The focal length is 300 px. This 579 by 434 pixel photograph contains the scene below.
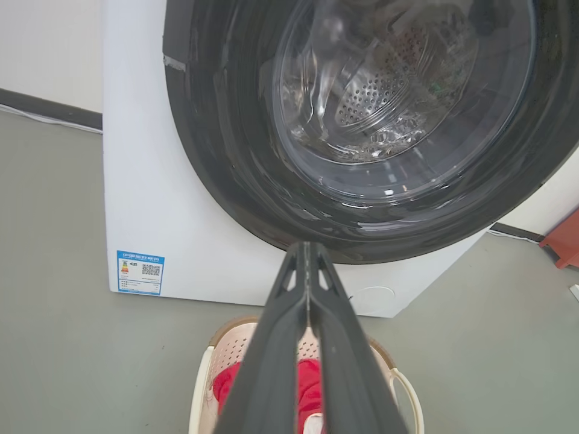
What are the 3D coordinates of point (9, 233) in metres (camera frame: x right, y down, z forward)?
(-0.514, 0.030, 0.560)

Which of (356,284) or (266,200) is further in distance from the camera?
(356,284)

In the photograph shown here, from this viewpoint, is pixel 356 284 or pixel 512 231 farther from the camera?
pixel 512 231

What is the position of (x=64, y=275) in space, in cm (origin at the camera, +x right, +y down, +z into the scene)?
(-39.6, 10.2, 54.1)

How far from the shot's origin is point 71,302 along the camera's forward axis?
0.514 metres

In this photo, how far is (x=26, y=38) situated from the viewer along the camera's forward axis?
68.7 centimetres

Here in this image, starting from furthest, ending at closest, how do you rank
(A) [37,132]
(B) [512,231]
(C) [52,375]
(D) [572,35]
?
(B) [512,231], (A) [37,132], (C) [52,375], (D) [572,35]

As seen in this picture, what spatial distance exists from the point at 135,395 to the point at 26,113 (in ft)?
2.576

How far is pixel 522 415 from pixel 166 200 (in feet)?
2.818

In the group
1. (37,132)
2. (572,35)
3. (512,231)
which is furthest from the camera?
(512,231)

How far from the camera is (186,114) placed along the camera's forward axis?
0.291 meters

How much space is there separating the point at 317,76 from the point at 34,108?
852 mm

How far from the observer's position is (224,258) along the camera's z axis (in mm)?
476

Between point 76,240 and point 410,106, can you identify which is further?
point 76,240

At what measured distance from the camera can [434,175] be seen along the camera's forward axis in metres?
0.409

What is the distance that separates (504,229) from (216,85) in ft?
4.233

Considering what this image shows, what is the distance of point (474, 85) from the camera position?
0.348 meters

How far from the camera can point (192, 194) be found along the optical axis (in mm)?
391

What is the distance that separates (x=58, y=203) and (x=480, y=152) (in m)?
0.788

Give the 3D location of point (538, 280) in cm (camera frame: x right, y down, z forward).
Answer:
(91.6, 23.7, 102.1)

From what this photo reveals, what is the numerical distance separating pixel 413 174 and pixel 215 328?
17.09 inches

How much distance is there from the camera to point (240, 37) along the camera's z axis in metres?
0.256

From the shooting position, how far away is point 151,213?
0.408 metres
